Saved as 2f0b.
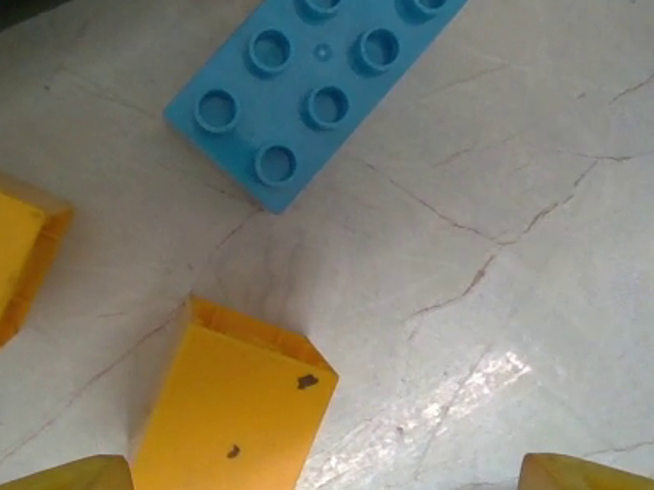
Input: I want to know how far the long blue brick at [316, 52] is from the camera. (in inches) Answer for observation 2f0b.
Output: 5.2
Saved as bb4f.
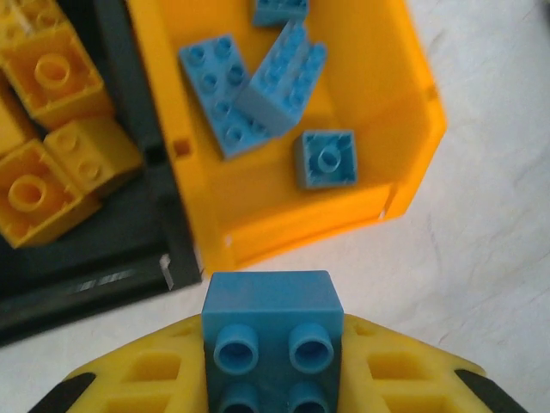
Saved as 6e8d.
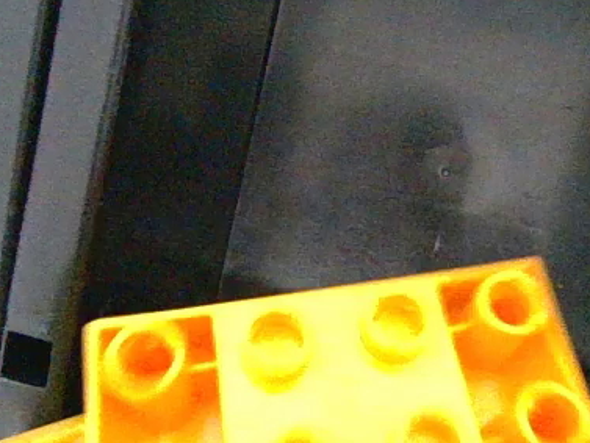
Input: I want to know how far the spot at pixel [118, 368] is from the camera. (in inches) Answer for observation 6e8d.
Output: 2.8
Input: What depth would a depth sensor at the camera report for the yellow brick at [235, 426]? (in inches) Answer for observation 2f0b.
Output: 4.8
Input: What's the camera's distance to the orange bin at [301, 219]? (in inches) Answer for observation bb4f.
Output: 6.6
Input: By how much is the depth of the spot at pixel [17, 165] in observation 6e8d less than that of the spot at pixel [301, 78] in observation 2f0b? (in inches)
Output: 1.8
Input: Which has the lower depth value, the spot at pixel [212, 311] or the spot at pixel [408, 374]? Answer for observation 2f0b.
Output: spot at pixel [212, 311]
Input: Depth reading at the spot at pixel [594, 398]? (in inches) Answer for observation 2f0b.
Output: 7.0
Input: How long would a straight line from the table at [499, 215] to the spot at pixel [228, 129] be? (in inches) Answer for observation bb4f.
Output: 8.4
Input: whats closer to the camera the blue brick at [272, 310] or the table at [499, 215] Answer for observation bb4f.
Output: blue brick
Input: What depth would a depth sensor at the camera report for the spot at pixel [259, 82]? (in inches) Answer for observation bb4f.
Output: 6.5
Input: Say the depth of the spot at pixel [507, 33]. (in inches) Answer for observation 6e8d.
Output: 5.5
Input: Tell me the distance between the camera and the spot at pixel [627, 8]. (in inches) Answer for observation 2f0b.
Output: 6.6
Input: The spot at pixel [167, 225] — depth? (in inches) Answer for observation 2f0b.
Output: 5.8
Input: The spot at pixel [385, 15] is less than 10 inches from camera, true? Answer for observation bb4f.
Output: yes
